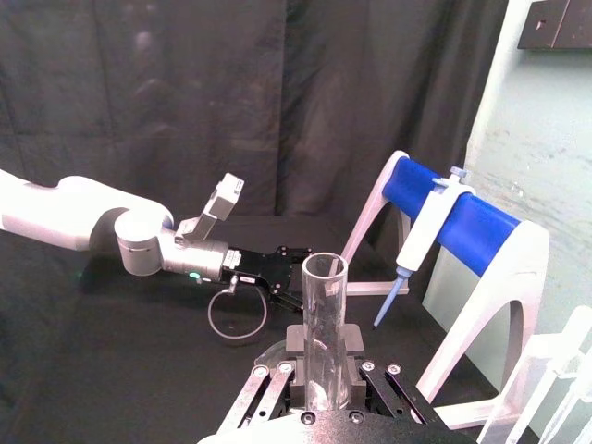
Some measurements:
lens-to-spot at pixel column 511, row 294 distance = 37 centimetres
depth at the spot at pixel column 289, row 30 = 79 centimetres
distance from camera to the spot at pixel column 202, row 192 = 91 centimetres
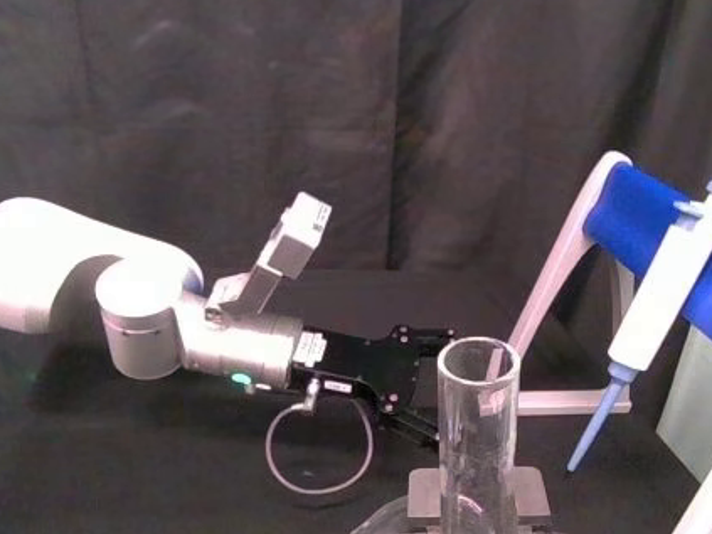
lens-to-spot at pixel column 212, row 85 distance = 84 centimetres
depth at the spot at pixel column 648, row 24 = 85 centimetres
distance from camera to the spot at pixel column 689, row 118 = 89 centimetres
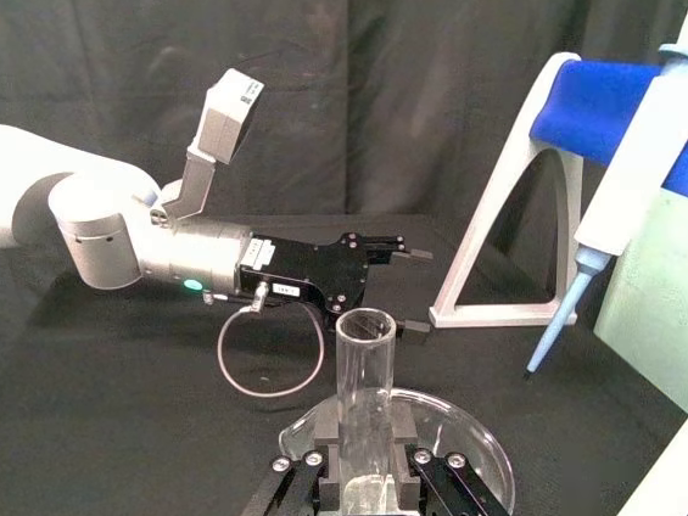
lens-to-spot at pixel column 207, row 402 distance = 39 centimetres
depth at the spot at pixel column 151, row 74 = 69 centimetres
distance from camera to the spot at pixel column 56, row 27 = 66 centimetres
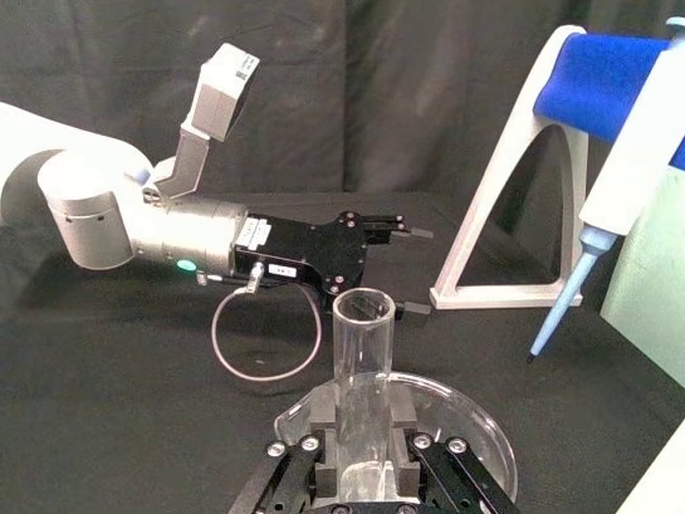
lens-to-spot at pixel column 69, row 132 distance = 40 centimetres
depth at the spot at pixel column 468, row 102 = 79 centimetres
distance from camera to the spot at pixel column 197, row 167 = 32 centimetres
